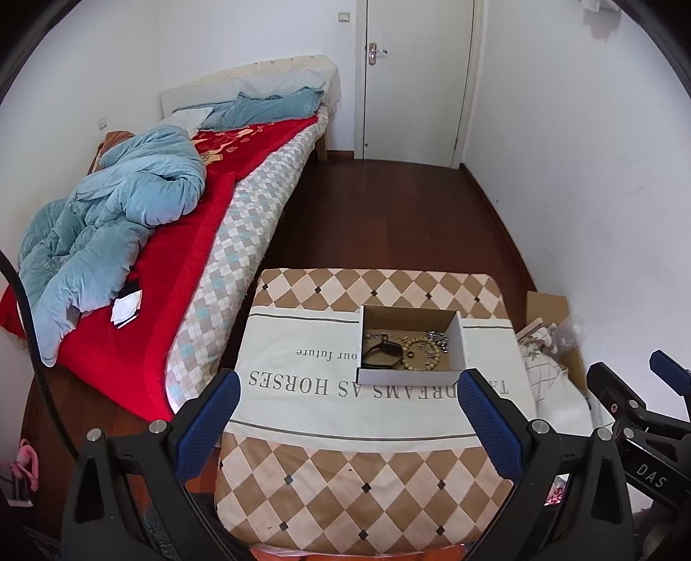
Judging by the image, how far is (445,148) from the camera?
75.80 inches

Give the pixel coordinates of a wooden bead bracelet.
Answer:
(421, 352)

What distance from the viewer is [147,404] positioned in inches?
16.16

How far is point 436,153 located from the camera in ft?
6.51

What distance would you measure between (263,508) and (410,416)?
0.29 metres

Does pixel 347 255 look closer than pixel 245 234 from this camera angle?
No

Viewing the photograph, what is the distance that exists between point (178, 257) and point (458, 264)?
4.027 feet

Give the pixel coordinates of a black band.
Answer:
[381, 354]

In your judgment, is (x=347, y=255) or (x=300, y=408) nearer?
(x=300, y=408)

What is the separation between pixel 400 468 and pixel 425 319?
0.887 ft

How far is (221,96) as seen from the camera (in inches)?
59.92

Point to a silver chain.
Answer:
(438,337)

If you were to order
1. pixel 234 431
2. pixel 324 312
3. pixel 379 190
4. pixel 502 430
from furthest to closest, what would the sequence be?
pixel 379 190 → pixel 324 312 → pixel 234 431 → pixel 502 430

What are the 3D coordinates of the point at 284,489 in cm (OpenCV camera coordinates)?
(-9.8, 30.4, 31.9)

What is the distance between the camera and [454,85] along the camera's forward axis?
4.802ft

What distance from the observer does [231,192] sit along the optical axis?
0.76m

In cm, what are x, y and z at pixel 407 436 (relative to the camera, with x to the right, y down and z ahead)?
(9.7, 23.4, 37.9)

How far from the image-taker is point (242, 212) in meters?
0.73

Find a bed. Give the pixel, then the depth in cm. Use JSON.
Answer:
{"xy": [242, 224], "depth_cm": 70.6}

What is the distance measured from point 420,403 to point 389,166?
6.677 feet

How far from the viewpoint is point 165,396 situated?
0.40 m

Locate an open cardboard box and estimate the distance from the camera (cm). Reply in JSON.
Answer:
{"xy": [413, 379], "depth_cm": 40.9}
